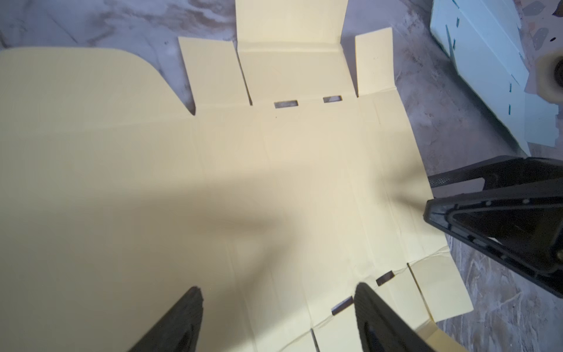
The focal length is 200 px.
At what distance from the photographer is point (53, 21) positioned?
10.4 centimetres

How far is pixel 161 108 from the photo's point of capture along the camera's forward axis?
11.7cm

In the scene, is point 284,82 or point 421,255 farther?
point 421,255

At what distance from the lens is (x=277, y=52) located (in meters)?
0.155

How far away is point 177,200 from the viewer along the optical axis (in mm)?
114

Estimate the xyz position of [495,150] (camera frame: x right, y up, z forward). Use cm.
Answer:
(30.0, 4.5, 27.3)

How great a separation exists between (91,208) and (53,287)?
0.035 meters

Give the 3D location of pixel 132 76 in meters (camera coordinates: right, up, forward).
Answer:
(-0.084, 0.058, 0.114)

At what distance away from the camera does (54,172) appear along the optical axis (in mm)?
95

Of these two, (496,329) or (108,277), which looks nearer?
(108,277)

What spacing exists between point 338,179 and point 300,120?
0.054m

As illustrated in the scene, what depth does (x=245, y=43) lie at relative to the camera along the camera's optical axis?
0.145 m

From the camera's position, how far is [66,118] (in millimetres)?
100

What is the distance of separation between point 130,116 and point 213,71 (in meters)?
0.057

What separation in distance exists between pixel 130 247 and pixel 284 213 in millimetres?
89

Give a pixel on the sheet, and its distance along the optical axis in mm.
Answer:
(243, 182), 130 mm

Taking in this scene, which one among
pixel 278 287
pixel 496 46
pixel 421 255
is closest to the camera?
pixel 278 287

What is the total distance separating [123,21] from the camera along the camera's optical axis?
11.6 centimetres
